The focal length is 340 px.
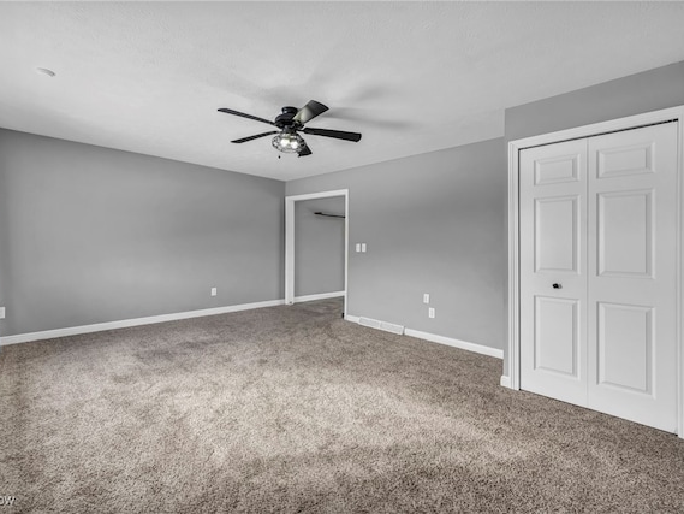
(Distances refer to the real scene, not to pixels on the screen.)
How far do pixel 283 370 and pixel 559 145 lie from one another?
299 cm

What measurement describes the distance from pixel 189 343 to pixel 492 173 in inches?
156

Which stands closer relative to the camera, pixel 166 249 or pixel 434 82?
pixel 434 82

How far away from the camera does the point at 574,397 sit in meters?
2.61

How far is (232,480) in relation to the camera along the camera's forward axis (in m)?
1.68

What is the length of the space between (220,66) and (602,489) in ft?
10.8

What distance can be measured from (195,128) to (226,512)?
3402 mm

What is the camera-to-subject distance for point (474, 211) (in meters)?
3.96

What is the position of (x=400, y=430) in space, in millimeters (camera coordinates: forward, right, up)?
(2182, 374, -1109)

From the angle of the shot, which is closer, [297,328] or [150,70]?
[150,70]

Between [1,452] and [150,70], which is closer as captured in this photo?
[1,452]

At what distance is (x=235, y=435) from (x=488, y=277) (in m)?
3.03

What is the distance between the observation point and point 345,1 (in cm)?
170

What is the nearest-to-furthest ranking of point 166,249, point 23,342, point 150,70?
1. point 150,70
2. point 23,342
3. point 166,249

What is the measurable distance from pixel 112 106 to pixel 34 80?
0.55 m

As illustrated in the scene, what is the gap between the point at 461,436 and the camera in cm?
213

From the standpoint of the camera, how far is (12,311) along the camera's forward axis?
372cm

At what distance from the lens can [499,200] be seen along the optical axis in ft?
12.4

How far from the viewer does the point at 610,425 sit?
2313 mm

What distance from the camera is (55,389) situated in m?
2.65

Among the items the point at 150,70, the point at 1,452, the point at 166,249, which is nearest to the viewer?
the point at 1,452

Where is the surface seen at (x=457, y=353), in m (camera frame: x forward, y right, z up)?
(3.81, 1.28, -1.07)

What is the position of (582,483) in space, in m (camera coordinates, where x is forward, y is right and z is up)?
(1.74, 1.21, -1.14)
